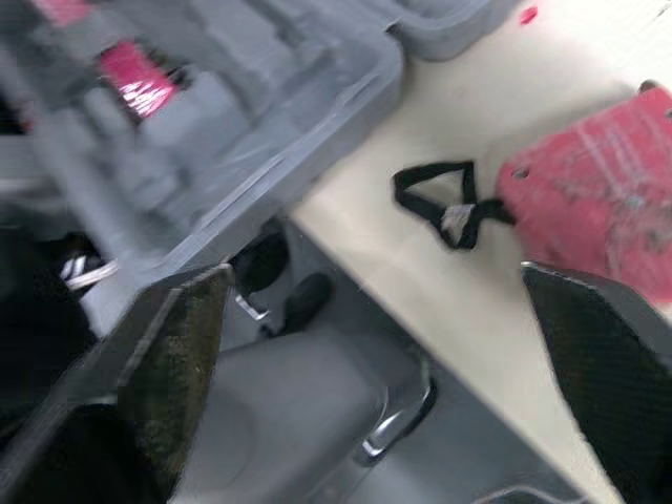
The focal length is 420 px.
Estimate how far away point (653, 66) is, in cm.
14.6
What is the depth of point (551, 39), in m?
0.157
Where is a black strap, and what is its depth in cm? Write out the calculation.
Pixel: (488, 209)
Edges: (422, 166), (477, 237)
Apparent size = √((477 - 422)² + (237 - 166)²) = 90 px
Actual size ≈ 3.2 cm
Depth = focal length · actual size / apparent size = 420 · 3.2 / 90 = 14.9 cm
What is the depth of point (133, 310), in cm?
6.8
